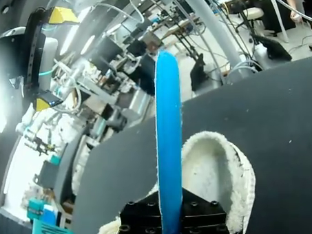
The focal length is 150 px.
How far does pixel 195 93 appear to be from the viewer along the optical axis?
1.000 meters

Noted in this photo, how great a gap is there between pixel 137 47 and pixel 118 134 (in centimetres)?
385.4

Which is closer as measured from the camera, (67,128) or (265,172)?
(265,172)

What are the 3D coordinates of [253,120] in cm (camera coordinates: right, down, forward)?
(12.0, 0.0, 15.3)

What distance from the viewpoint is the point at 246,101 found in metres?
0.176

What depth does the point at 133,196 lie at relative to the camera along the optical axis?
0.746 ft

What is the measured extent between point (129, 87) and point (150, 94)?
34.4 centimetres

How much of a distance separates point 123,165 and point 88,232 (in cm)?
21.9

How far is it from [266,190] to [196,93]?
94.2 cm

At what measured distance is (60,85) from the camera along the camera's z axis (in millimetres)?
1390

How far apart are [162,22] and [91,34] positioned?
9.616ft

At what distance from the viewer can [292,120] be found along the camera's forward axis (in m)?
0.111

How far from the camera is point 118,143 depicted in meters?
0.399

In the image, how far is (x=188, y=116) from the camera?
249 millimetres

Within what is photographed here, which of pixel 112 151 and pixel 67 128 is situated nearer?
pixel 112 151

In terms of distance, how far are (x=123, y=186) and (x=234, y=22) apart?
298.6 cm

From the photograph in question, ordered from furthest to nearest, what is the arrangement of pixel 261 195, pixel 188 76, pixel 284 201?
pixel 188 76, pixel 261 195, pixel 284 201

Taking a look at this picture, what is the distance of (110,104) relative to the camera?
7.110 feet

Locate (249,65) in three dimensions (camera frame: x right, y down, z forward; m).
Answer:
(0.596, -0.365, 0.775)

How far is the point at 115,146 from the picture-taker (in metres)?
0.405

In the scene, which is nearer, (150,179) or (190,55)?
(150,179)

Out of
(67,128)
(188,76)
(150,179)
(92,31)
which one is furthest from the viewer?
(92,31)

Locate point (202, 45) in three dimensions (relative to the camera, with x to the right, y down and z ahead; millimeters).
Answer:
(743, -1266, 2203)
